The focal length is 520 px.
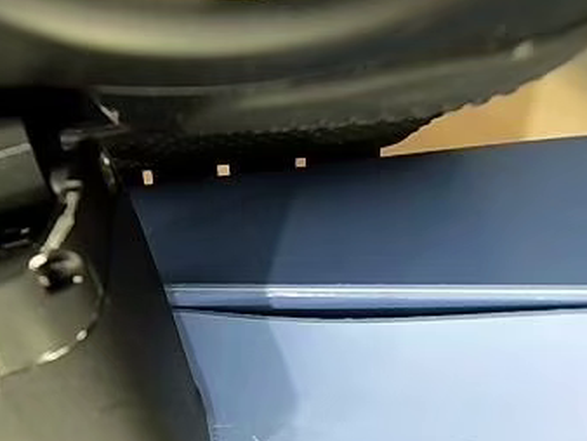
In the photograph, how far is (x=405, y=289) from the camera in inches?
3.25

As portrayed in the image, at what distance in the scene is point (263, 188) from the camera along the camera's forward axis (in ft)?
0.337

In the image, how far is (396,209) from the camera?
0.097m

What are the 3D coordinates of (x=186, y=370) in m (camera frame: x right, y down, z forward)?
(-0.015, 0.022, 0.073)

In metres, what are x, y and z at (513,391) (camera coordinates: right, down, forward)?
(0.037, 0.030, 0.097)

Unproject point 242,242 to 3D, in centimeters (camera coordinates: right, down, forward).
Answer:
(-0.9, 0.4, 8.9)

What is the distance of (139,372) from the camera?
5.9 cm

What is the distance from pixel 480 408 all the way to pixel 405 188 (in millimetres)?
42

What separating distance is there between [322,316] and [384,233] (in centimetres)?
1.8

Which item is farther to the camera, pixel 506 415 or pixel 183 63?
pixel 506 415

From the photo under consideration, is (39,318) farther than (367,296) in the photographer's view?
No

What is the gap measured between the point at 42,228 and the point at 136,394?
22 mm

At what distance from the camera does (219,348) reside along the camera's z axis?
3.38 inches

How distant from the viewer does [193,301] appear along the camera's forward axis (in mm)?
81

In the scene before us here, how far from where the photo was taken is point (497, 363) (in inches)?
3.62

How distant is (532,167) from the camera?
109 mm

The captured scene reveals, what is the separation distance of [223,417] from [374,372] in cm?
3.0

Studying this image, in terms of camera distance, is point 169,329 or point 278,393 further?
point 278,393

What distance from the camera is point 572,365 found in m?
0.093

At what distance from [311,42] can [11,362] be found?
43mm

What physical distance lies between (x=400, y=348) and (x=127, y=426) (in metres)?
0.048
